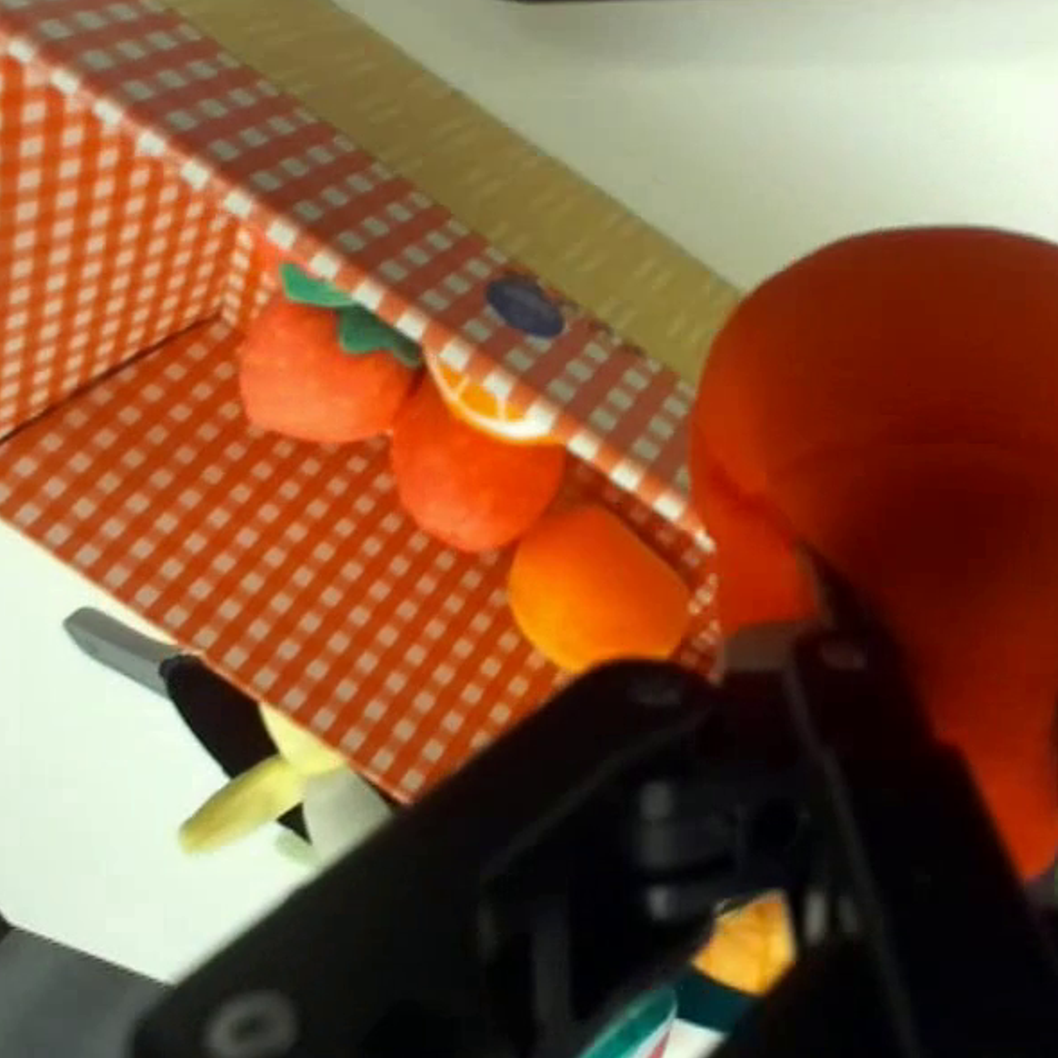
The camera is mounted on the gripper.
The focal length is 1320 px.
To grasp the round red-orange plush toy located at (x=326, y=396), the gripper must open about 4.8 cm.
The camera sees the box located at (x=198, y=135) at a depth of 27.3 cm.
Relative to the camera, the orange plush toy located at (x=933, y=423) sits at a depth of 13.9 cm.
